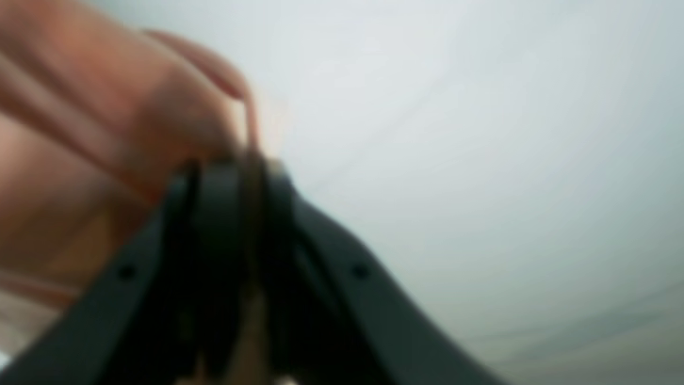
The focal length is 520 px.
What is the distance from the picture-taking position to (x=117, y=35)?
0.394ft

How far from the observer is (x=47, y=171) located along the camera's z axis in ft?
0.39

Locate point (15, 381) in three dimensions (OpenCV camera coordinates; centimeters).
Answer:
(-3.8, 2.2, 5.4)

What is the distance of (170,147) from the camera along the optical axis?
125 millimetres

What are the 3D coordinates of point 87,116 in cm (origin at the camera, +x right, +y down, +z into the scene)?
(-6.4, -1.9, 12.1)

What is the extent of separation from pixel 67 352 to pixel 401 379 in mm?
42

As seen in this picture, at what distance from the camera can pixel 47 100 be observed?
0.391 feet

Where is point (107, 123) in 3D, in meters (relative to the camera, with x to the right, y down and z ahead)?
(-0.059, -0.017, 0.123)

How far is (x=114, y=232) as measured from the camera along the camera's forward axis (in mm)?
125

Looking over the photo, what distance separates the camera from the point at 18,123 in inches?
4.61

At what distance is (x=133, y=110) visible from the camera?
12.3cm

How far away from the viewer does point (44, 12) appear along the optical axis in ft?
0.38

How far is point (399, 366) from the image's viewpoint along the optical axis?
0.213 ft
